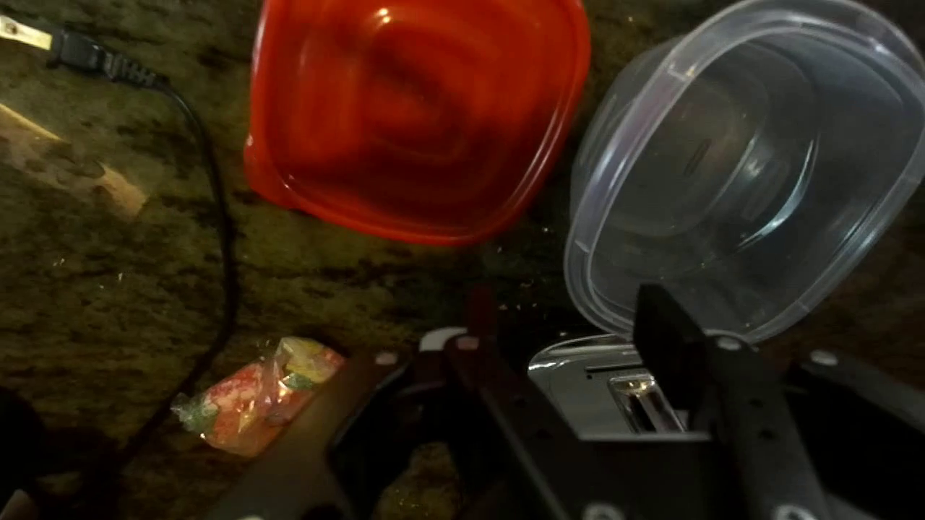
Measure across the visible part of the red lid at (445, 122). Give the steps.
True span ≈ 15.9 cm
Endpoints: (250, 122), (570, 122)
Span in the image = 570 - 250 = 320 px
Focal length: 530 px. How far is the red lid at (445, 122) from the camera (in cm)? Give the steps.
Depth = focal length · true span / span in the image = 530 · 15.9 / 320 = 26.3 cm
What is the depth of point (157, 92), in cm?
24.9
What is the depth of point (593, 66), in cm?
28.1
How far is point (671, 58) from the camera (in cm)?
19.3
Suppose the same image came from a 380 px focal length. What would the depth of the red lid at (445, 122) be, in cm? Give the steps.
Depth = focal length · true span / span in the image = 380 · 15.9 / 320 = 18.9 cm
